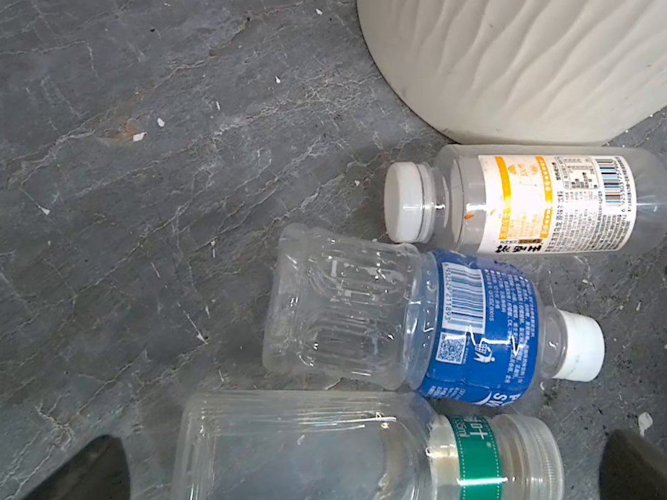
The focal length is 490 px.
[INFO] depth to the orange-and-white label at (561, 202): 24.4 centimeters.
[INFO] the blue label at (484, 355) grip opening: 4.4 centimeters.
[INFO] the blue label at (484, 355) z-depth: 20.6 centimeters.
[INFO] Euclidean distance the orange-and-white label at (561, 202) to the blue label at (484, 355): 8.6 centimeters.
